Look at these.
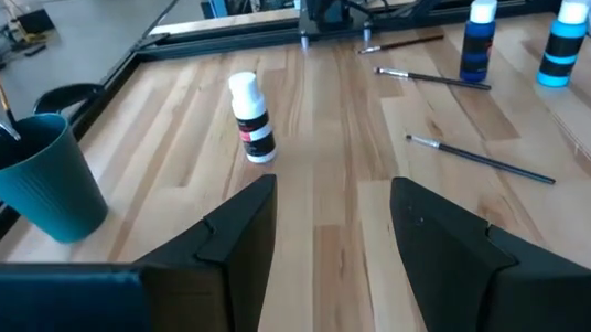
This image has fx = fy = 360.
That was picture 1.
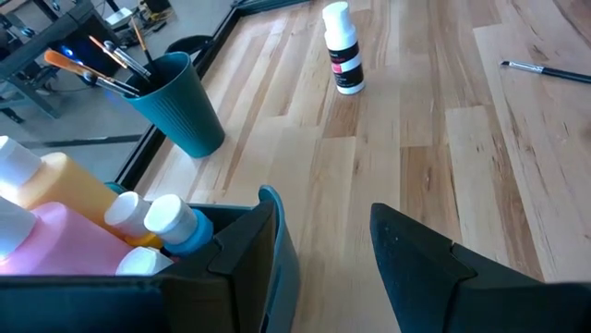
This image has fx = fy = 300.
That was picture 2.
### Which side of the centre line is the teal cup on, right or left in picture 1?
left

